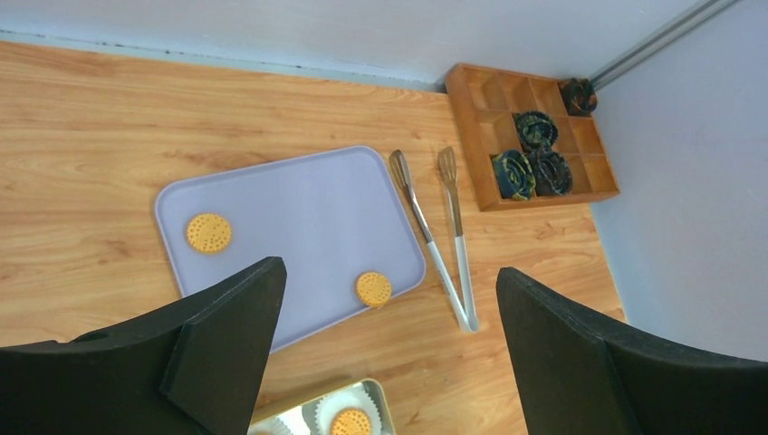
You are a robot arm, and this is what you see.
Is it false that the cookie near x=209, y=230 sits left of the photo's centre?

no

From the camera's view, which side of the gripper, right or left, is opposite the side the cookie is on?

right

